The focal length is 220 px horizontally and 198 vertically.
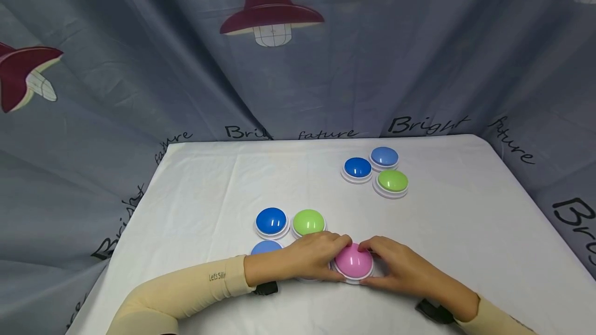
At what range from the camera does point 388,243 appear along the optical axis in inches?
16.09

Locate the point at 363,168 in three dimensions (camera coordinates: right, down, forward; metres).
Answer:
(0.200, 0.004, 0.609)

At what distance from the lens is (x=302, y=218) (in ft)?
1.727

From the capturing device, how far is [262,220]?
53.5cm

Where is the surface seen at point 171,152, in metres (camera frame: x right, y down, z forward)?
(-0.394, -0.054, 0.729)

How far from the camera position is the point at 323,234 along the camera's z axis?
42.4 cm

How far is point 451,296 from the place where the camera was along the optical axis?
1.119ft

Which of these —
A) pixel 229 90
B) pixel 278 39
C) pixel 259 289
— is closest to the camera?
pixel 259 289

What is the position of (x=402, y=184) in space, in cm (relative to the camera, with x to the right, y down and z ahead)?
(28.8, 4.7, 56.9)

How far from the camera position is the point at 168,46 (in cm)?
46.7

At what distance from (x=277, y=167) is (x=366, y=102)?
0.326 meters

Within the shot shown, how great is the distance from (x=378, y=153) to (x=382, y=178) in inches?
3.70

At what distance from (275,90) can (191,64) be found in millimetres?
200

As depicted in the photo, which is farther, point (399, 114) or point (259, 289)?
point (399, 114)

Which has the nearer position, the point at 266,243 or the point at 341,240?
the point at 341,240

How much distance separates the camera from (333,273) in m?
0.415

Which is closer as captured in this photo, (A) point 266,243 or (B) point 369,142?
(A) point 266,243

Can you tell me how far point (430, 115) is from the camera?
648 millimetres

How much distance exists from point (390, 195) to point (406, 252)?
0.669ft

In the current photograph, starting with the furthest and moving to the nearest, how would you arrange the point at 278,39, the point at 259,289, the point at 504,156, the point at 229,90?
the point at 504,156, the point at 229,90, the point at 278,39, the point at 259,289

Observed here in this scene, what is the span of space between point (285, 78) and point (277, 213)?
0.361m

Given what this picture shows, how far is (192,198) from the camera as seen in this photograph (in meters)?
0.610

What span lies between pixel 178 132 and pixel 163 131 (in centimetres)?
4.5
